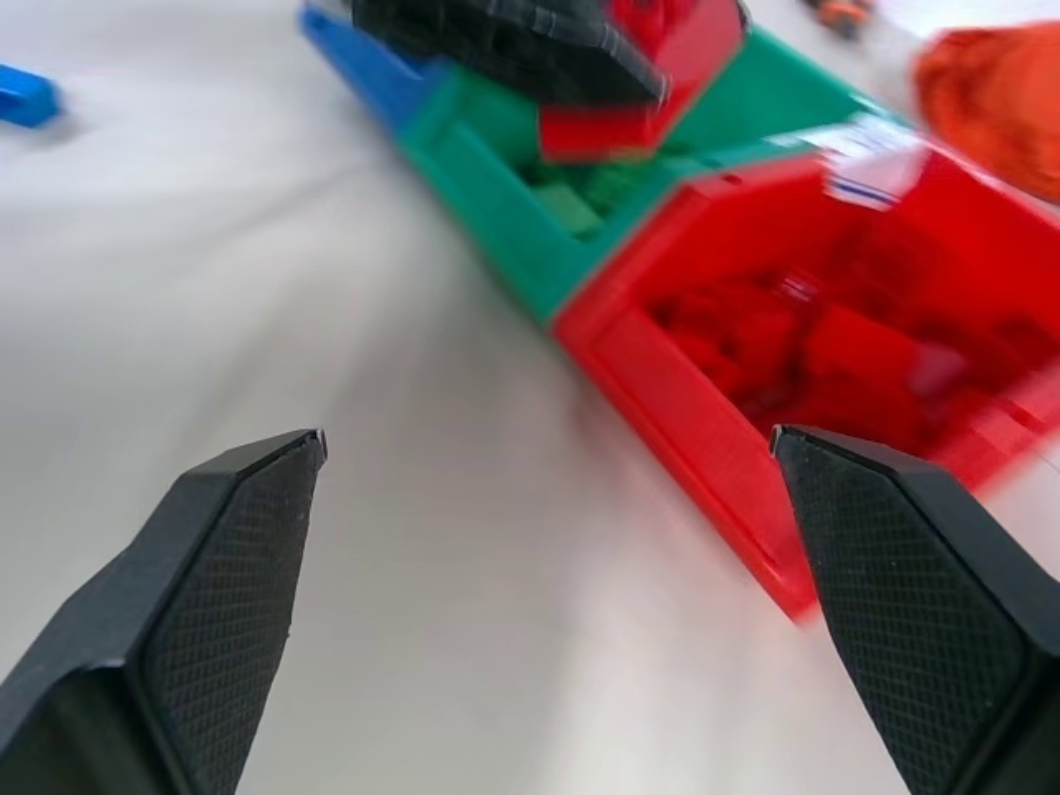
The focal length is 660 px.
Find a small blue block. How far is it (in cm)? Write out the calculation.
Position in the image: (27, 93)
Edge pixels: (31, 72), (31, 128)
Size in pixels = 128 − 72 = 56 px
Physical size ≈ 2.4 cm
Distance from the camera = focal length × physical size / size in pixels = 660 × 2.4 / 56 = 28.3 cm
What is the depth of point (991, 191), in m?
0.25
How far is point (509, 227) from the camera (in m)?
0.24
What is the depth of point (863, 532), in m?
0.08
